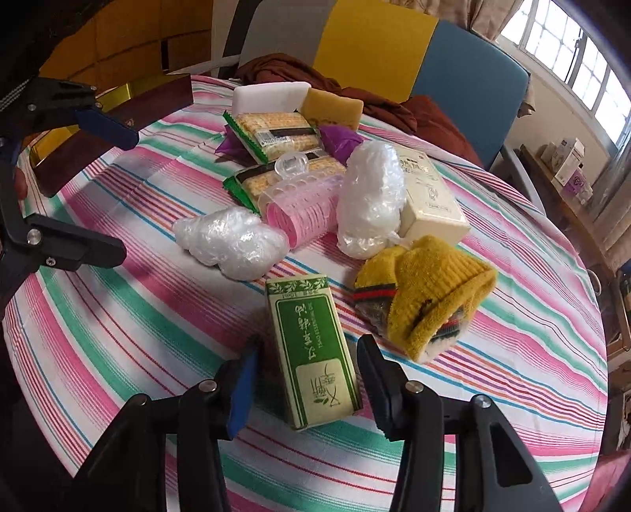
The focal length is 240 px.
What's the as-the-crow-flies distance from the spot at pixel [280, 273] to the spot at pixel [298, 474]? Answer in cm.
11.8
closer one? the spot at pixel [112, 275] / the spot at pixel [192, 159]
spot at pixel [112, 275]
For this image, determine the depth of the spot at pixel [228, 419]. Answer in cm.
6.5
What depth does the camera see the spot at pixel [490, 244] at? Answer in cm.
20.9
